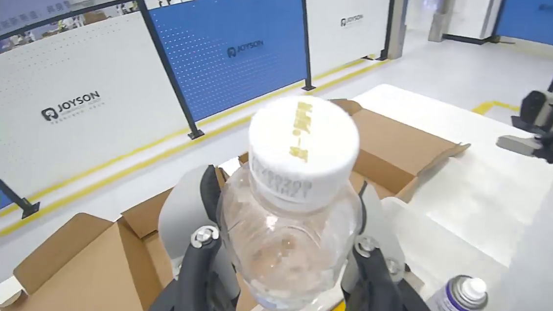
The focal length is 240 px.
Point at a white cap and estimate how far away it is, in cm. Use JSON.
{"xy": [303, 140], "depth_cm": 7.6}
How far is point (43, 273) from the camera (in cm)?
38.0
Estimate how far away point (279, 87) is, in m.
2.743
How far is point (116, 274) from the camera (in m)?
0.352
